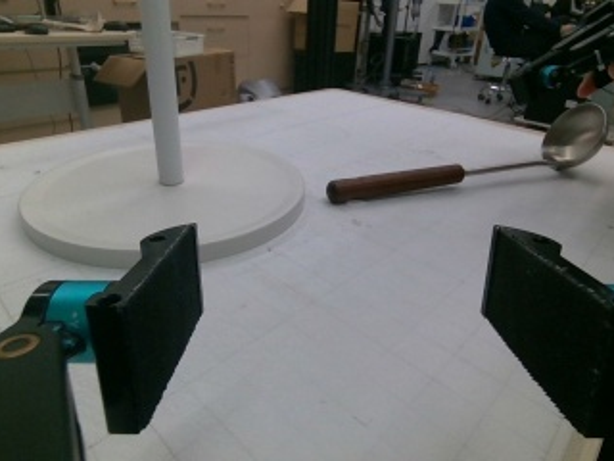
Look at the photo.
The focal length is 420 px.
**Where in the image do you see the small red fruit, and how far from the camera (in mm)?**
I can't answer that: there isn't a small red fruit in the photo.

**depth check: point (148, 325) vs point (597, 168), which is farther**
That's point (597, 168).

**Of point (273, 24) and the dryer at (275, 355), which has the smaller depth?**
I can't find the dryer in this picture.

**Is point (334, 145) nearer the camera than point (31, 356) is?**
No.

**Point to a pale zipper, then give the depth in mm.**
I'd need a view that shows the pale zipper, and this one doesn't.

